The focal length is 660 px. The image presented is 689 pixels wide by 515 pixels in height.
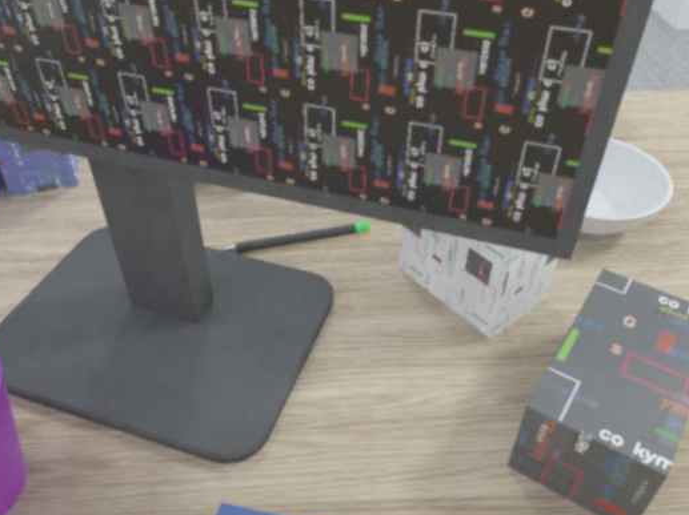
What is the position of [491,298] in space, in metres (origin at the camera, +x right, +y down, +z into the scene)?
(0.100, 0.028, 0.451)

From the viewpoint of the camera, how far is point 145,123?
0.345m

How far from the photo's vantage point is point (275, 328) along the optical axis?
1.524ft

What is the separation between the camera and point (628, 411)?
1.157 feet

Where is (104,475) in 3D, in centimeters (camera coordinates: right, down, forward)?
(-14.3, 13.1, 39.0)

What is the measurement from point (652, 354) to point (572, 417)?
7.1 cm

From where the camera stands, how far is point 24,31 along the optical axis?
0.331 metres

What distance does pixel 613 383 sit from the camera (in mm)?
366

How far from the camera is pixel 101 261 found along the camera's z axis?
0.515 m

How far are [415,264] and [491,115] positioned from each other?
235mm

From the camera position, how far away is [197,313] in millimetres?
462

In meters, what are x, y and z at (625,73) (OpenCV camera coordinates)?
(0.107, -0.070, 0.251)

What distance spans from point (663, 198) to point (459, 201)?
30.8cm

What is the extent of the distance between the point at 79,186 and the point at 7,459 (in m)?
0.315

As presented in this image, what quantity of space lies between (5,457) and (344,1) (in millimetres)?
291

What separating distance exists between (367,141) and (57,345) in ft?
0.915

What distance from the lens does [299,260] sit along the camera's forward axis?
1.747 feet

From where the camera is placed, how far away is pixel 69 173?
59.5 centimetres
